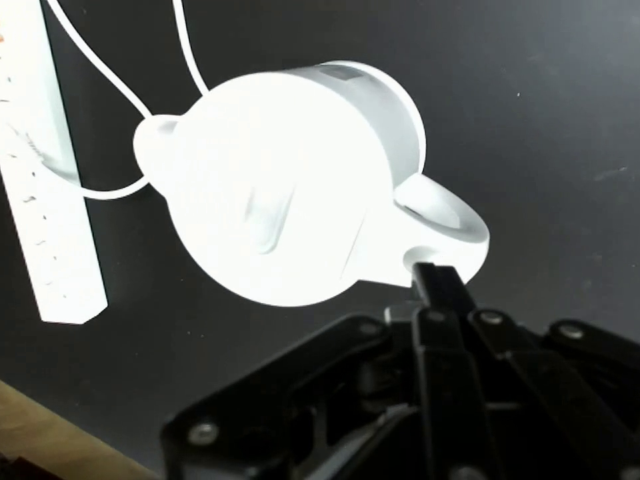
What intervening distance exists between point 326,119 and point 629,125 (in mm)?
259

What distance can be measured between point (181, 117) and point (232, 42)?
0.614 ft

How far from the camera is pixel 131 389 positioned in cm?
56.9

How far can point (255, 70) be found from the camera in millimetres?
412

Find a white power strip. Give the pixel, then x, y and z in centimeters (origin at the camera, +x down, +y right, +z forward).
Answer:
[52, 221], at (-1.8, -25.8, 49.1)

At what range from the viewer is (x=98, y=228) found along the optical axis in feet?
1.662

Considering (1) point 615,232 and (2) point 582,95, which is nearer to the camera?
(2) point 582,95

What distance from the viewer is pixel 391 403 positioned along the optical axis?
4.88 inches

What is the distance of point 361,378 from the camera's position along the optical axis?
0.116 meters

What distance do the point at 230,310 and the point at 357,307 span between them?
0.131 meters

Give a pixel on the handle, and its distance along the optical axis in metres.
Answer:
[473, 253], 0.264 metres

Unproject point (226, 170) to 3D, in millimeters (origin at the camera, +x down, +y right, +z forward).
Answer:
(-35, -47, 250)

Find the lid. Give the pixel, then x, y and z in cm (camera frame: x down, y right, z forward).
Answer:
(240, 167), at (-3.6, -3.9, 24.7)

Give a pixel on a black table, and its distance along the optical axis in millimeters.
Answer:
(619,267), 388 millimeters

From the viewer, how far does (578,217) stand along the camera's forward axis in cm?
38.4

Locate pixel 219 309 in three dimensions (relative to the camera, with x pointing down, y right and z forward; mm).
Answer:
(71, -101, 503)

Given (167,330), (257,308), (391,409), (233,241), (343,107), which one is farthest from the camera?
(167,330)

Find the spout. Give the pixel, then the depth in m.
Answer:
[152,147], 0.266 m

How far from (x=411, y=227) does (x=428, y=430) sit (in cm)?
18.4

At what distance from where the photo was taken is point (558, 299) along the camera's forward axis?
41.1 cm

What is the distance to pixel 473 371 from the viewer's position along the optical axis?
9.6 centimetres

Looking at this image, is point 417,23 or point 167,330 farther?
point 167,330
